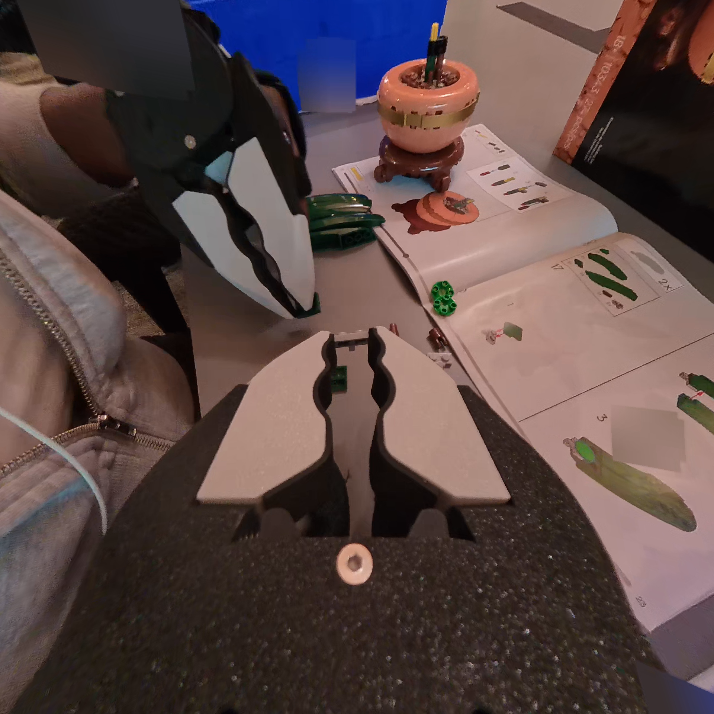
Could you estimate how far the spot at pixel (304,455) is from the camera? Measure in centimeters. Somewhere near 7.2cm.
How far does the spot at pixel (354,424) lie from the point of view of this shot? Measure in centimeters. 18.3cm.
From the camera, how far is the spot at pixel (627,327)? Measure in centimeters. 20.1cm.
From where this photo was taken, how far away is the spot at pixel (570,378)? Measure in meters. 0.187m or so.
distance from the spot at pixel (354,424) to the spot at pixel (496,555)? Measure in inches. Just about 5.3in.
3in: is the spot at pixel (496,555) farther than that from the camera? no
